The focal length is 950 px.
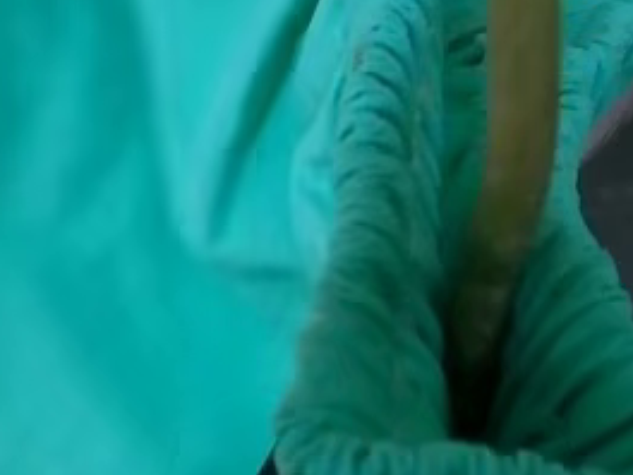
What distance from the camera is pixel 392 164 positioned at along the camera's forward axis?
68mm

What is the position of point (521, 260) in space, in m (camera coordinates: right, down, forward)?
(0.015, 0.002, 0.068)

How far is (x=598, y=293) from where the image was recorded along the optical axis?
0.212ft

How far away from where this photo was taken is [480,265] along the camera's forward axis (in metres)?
0.068

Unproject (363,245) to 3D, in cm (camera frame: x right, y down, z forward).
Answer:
(0.3, 0.1, 6.4)

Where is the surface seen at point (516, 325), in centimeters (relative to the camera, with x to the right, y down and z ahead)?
(1.4, 0.6, 6.8)

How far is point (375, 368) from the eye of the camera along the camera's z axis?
61 millimetres

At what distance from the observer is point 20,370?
205mm

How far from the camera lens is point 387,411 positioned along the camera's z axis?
61mm

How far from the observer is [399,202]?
2.64 inches

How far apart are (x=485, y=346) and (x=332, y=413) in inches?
0.59

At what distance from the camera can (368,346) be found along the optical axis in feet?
0.202

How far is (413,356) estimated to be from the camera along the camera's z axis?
0.063 meters
